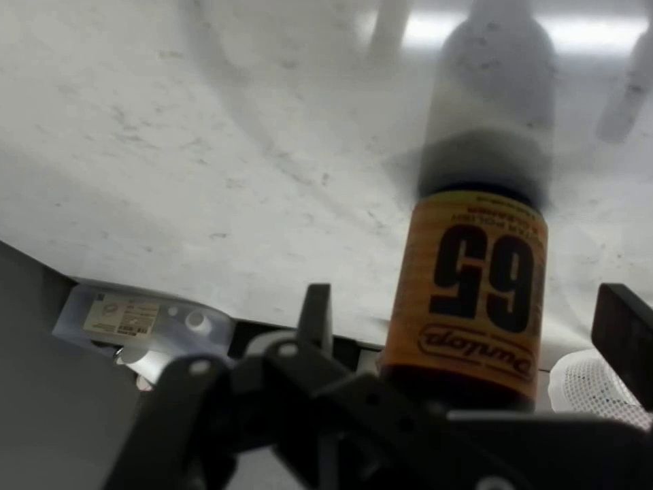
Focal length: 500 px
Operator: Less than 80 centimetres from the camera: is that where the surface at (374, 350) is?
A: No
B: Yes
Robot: B
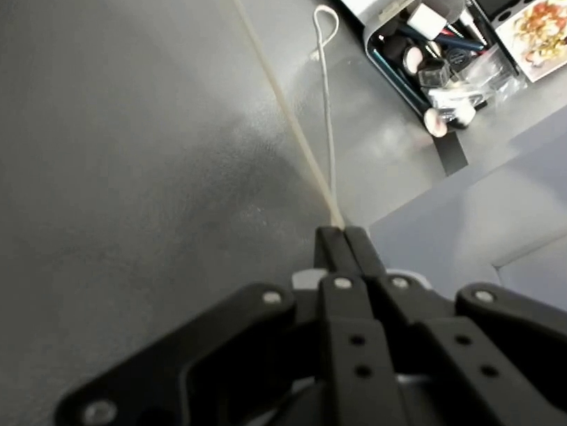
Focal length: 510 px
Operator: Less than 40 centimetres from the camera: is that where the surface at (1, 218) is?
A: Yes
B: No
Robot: A
